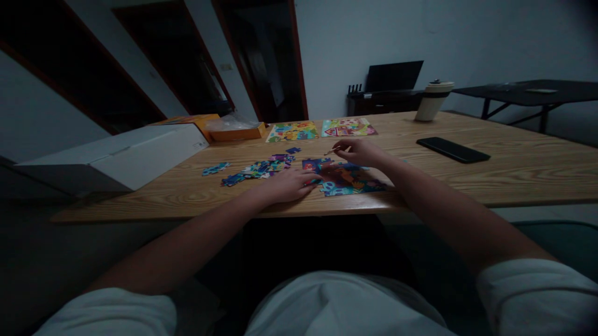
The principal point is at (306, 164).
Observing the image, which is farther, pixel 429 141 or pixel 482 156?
pixel 429 141

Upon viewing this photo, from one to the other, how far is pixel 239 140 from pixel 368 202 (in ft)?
2.090

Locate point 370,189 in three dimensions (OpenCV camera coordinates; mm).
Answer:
(143, 73, 332)

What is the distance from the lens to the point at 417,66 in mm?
1999

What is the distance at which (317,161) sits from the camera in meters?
0.457

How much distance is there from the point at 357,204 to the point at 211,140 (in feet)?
2.312

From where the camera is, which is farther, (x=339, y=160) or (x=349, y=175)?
(x=339, y=160)

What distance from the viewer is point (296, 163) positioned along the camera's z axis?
1.504 feet

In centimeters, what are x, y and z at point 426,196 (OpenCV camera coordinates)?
(20.0, 6.8, 24.7)

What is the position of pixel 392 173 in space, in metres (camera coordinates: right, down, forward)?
(0.165, 0.020, 0.283)

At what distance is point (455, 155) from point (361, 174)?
0.282 m

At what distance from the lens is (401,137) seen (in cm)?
55.5

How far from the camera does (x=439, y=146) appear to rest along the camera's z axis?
18.13 inches

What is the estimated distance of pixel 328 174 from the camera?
0.391m

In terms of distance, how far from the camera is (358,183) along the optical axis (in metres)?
0.352

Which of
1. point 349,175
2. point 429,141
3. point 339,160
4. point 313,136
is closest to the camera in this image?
point 349,175

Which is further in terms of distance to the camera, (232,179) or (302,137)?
(302,137)

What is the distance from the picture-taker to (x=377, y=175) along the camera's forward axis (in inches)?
14.65

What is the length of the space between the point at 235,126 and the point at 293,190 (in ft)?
1.618

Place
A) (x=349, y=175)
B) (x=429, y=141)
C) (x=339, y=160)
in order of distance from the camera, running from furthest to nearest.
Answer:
(x=429, y=141) > (x=339, y=160) > (x=349, y=175)

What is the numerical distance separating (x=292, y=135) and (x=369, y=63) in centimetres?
234.9

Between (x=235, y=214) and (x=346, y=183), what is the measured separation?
0.248m

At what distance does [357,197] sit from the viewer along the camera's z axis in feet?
1.044
